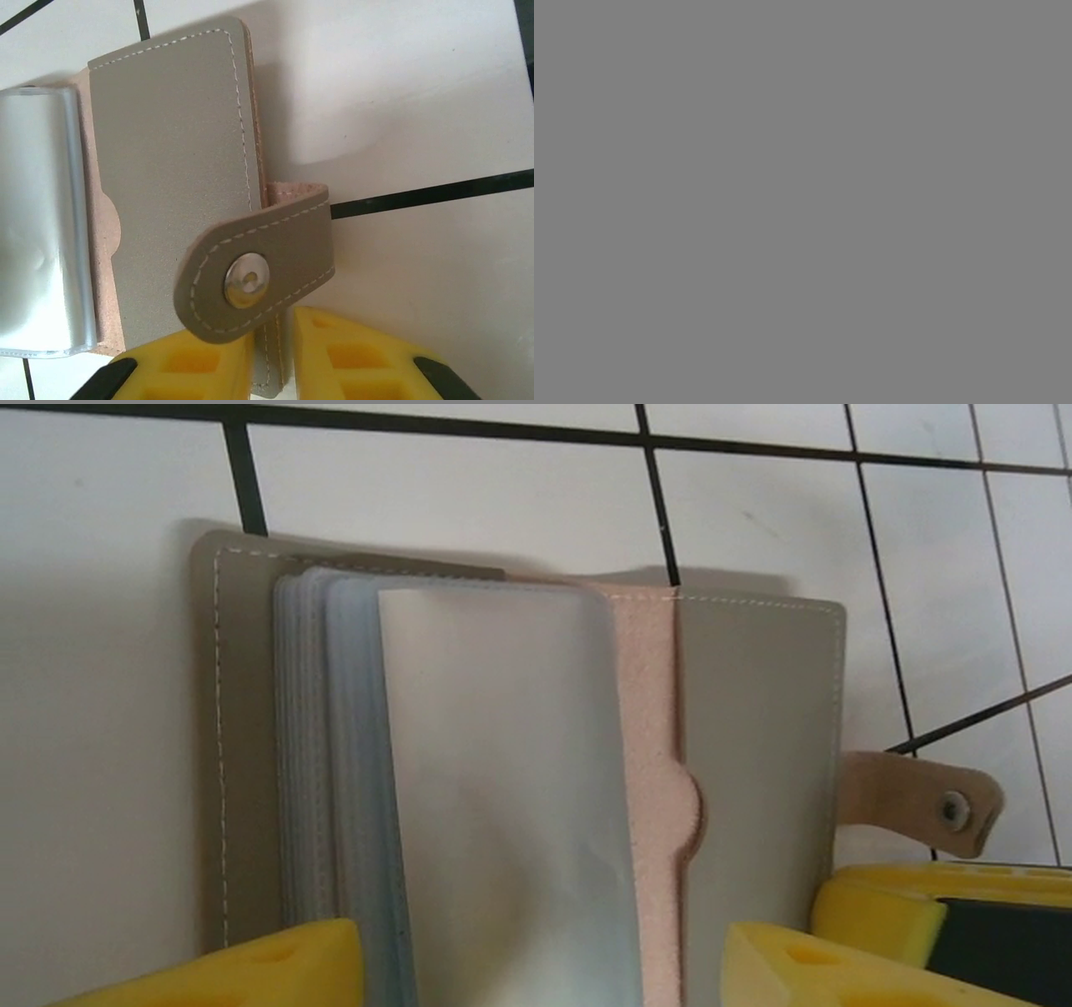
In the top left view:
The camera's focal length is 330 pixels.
From where the picture was taken, the spot at pixel (230, 35) is about 77 mm away.
The z-distance from the camera to the strap @ (259, 276) is 59 mm.
Taking depth into account, the strap @ (259, 276) and the spot at pixel (345, 367) are 32 mm apart.
From the look of it, the spot at pixel (429, 232) is 79 mm from the camera.
The spot at pixel (467, 80) lies at a distance from the spot at pixel (508, 355) of about 63 mm.
Along the camera's viewing axis, the spot at pixel (181, 338) is 72 mm out.
From where the picture was taken, the spot at pixel (345, 367) is about 71 mm away.
